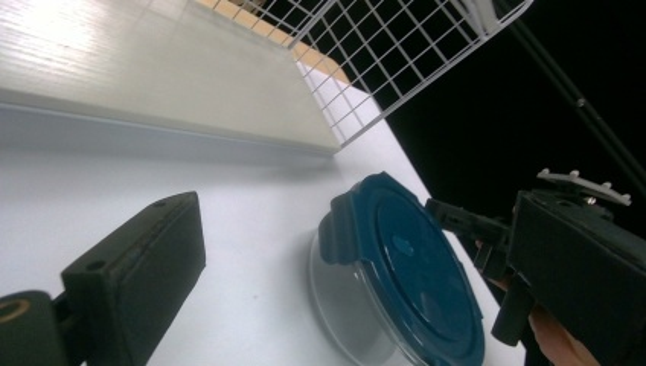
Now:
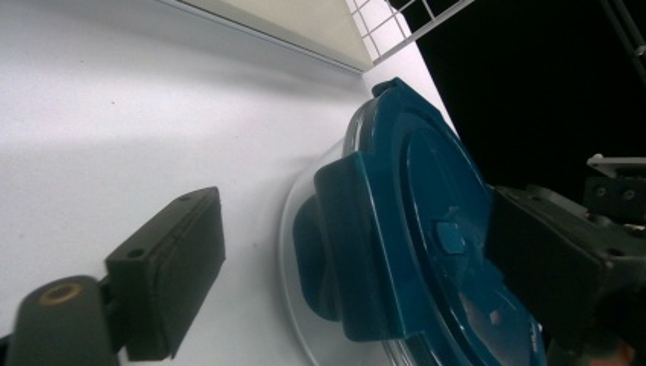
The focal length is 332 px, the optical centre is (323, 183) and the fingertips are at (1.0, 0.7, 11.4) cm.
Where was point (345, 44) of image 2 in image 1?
[314, 136]
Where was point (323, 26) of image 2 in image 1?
[294, 125]
